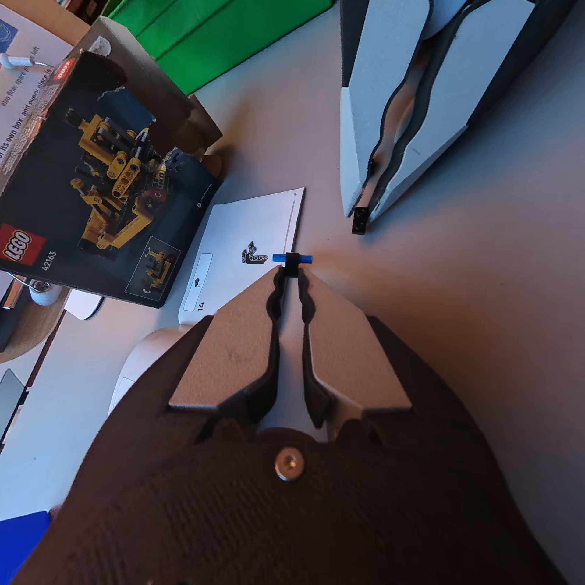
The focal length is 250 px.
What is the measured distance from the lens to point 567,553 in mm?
85

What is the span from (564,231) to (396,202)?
0.257 ft

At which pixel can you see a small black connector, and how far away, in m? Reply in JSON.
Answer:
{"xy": [291, 264], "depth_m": 0.145}

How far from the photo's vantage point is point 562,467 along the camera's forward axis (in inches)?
3.61

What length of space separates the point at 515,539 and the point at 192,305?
0.213m

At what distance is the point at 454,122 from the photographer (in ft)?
0.386

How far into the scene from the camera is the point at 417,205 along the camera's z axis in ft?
0.486

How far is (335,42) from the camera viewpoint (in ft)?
0.763

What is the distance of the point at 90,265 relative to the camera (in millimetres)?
182

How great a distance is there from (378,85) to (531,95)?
0.315 feet

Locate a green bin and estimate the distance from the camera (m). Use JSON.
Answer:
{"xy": [202, 41], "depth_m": 0.290}

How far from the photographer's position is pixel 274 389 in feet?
0.254

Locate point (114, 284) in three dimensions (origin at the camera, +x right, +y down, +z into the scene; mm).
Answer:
(-144, -7, 198)

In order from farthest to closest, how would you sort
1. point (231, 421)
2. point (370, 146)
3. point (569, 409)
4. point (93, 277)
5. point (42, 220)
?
point (93, 277) → point (42, 220) → point (370, 146) → point (569, 409) → point (231, 421)

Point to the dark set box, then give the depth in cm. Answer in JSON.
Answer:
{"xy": [95, 186], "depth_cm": 17.2}

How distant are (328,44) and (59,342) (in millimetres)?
463

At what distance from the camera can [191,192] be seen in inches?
9.14

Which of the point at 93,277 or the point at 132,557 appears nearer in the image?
the point at 132,557

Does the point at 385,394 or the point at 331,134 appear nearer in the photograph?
the point at 385,394

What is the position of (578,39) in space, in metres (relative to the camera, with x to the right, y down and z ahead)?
(0.154, -0.137, 0.132)

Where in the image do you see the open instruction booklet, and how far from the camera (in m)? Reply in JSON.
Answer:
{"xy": [250, 240], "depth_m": 0.205}
